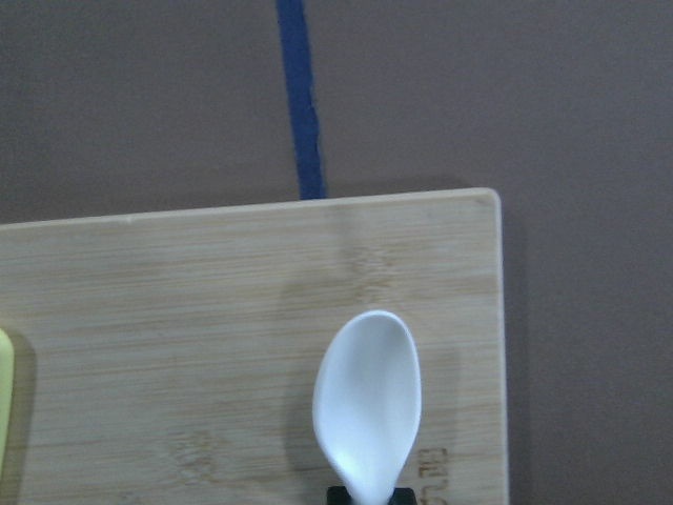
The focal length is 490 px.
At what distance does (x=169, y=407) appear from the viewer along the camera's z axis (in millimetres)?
165

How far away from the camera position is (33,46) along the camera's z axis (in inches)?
6.46

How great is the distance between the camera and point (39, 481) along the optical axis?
16.5cm

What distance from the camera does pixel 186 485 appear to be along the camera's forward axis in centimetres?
16.7

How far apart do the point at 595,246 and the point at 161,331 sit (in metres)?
0.154

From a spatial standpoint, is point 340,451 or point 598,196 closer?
point 340,451

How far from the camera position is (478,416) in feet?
0.551

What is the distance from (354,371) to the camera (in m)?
0.149

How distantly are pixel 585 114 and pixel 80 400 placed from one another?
0.199 m

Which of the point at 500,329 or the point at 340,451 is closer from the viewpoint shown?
the point at 340,451

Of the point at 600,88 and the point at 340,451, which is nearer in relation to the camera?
the point at 340,451

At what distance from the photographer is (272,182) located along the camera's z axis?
17.2cm

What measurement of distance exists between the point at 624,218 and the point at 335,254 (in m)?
0.104

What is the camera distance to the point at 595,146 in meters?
0.172

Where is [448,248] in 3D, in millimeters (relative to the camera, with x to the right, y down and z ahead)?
(37, -2, 163)

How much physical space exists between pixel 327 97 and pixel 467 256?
0.073m

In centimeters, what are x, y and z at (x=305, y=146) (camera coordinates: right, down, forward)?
(-1.1, -3.8, 17.1)

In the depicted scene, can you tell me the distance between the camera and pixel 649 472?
181mm

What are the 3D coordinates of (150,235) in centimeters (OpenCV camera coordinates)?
(-6.1, -0.7, 16.0)

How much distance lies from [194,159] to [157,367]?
0.072 metres

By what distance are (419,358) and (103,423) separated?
0.356 ft
